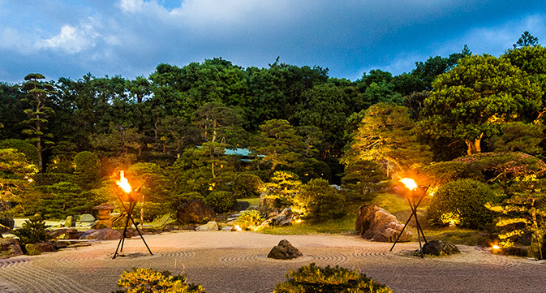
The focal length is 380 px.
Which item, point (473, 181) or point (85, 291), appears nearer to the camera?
point (85, 291)

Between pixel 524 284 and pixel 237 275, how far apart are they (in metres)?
4.45

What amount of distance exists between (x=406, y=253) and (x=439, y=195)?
13.8 feet

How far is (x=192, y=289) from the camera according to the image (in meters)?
5.03

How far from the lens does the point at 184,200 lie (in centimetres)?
1570

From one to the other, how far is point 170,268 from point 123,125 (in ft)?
64.7

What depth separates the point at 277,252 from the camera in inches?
330

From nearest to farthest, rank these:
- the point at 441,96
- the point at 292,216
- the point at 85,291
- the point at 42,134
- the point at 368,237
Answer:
1. the point at 85,291
2. the point at 368,237
3. the point at 292,216
4. the point at 441,96
5. the point at 42,134

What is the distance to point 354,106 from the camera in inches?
1198

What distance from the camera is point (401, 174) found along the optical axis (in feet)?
52.2

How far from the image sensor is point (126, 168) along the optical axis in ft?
65.0

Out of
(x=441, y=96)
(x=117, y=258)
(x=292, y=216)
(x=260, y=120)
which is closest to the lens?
(x=117, y=258)

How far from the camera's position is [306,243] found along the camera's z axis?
10.9 meters

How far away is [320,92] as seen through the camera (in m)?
30.6

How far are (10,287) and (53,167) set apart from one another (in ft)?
61.7

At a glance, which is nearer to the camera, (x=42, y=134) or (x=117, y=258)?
(x=117, y=258)

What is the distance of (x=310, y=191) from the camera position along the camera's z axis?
1407cm

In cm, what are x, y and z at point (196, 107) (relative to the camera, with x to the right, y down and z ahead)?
(-628, -315, 2965)

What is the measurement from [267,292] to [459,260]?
463cm

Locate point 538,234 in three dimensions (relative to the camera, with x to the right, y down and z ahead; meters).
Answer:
(5.50, 1.84, 8.77)

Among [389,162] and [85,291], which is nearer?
[85,291]

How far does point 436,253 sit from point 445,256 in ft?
0.61

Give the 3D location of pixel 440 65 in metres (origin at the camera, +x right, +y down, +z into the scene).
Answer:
(13.48, -6.70, 32.81)
